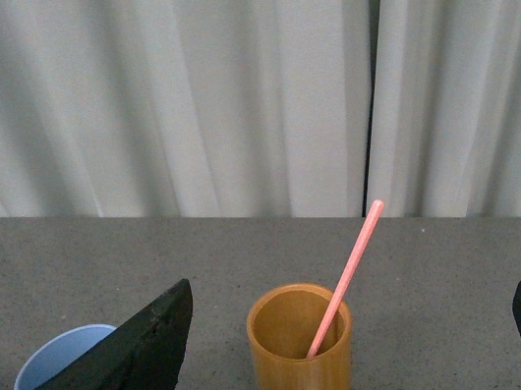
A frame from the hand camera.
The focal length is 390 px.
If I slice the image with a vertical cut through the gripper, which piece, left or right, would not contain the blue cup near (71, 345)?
right

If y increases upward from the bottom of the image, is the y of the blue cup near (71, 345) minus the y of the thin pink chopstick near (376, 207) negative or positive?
negative

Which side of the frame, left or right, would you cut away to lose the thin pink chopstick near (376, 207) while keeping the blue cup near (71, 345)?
right

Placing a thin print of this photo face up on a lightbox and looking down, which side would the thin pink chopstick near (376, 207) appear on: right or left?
right

